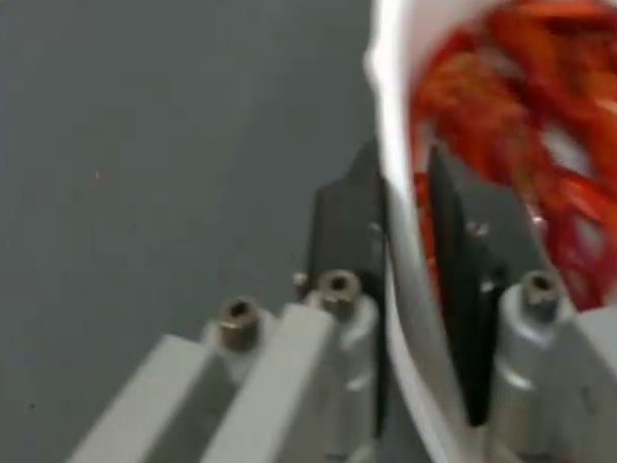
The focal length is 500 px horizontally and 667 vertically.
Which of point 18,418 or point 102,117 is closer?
point 18,418

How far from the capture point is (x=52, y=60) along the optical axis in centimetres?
20.4

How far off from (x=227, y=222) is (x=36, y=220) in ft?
0.209

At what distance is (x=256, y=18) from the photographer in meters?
0.233

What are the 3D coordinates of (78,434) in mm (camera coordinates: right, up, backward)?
(-68, -45, -158)

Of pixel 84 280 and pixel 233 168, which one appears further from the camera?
pixel 233 168

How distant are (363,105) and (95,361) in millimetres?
132

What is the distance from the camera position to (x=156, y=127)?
0.662 feet

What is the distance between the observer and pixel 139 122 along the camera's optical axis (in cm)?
20.1

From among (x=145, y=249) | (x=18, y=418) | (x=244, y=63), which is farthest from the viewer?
(x=244, y=63)

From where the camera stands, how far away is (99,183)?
188mm

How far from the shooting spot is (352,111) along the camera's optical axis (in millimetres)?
224

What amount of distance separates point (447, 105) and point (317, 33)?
0.080m

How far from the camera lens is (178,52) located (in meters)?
0.217

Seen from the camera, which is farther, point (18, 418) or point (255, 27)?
point (255, 27)

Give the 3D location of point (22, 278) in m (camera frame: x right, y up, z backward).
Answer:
(-0.091, -0.011, -0.171)

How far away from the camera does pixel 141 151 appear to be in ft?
0.644

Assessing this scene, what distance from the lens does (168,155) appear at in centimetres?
19.8

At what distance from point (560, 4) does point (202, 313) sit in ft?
0.549

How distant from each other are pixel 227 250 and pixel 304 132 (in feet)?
0.176

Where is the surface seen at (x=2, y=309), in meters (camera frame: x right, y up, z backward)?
(-0.095, -0.018, -0.167)

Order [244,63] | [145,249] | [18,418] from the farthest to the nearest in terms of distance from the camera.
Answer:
[244,63], [145,249], [18,418]
